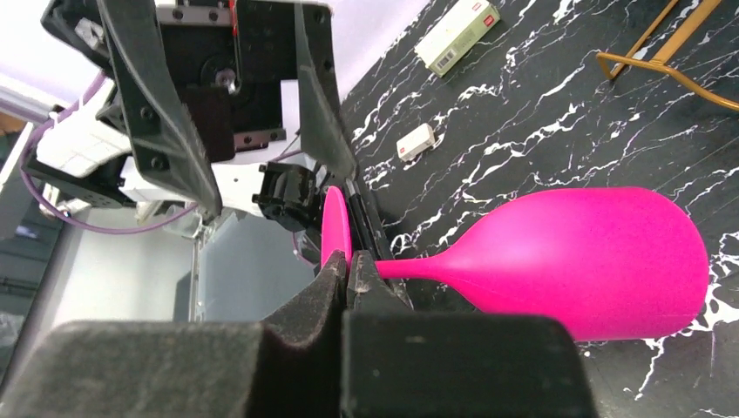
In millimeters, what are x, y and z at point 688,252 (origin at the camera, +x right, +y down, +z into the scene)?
(143, 18, 168)

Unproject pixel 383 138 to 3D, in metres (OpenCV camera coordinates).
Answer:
(0.022, -0.122, 0.617)

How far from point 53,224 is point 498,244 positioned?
9.144ft

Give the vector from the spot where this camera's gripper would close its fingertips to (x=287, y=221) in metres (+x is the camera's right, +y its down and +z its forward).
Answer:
(-0.109, -0.005, 0.385)

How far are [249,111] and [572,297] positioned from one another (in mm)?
224

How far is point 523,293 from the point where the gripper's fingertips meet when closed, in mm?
78

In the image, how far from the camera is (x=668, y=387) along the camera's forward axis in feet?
0.89

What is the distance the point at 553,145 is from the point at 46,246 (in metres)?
2.66

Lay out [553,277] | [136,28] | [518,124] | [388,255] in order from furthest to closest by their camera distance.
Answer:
[388,255]
[518,124]
[136,28]
[553,277]

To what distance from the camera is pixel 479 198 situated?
445 millimetres

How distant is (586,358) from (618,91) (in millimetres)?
258

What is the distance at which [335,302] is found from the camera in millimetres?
91

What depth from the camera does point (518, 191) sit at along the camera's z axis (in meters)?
0.41

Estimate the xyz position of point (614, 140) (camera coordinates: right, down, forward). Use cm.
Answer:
(23.4, -6.9, 35.8)

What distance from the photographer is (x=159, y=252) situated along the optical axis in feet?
8.34

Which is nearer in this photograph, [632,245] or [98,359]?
[98,359]

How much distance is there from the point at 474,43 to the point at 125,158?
1.683 ft

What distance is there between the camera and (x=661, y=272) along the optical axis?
16.3cm

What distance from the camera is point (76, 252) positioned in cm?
219.0

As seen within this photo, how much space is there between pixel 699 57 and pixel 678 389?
0.28 metres

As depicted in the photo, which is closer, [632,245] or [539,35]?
[632,245]

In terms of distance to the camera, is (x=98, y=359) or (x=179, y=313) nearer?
(x=98, y=359)

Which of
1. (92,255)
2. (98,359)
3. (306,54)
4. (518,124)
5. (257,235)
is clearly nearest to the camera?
(98,359)

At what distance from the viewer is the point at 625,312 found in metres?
0.16

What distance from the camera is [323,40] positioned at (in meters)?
0.25

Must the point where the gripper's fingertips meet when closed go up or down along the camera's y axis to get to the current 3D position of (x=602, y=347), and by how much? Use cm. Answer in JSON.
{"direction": "down", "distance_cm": 9.4}

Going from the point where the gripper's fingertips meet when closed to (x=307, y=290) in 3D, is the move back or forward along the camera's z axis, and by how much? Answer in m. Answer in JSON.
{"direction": "back", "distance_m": 0.050}
